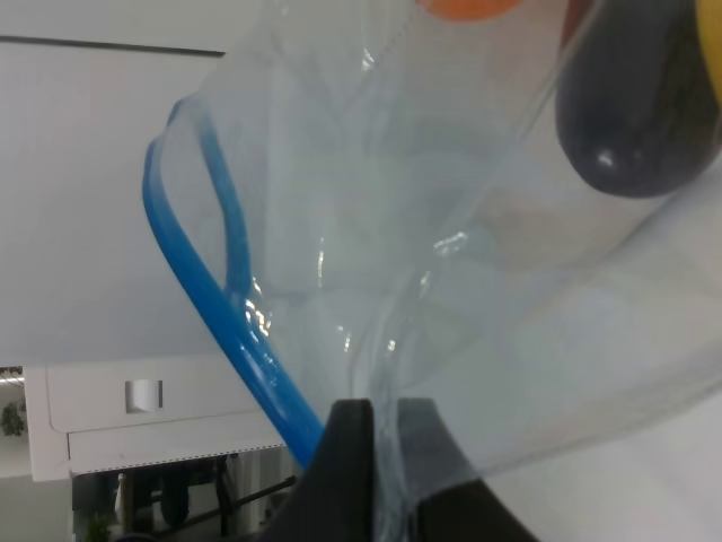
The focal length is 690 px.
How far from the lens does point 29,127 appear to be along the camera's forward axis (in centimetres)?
73.7

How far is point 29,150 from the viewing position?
0.75 m

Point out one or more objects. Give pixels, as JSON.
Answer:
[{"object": "blue strip", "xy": [227, 328]}]
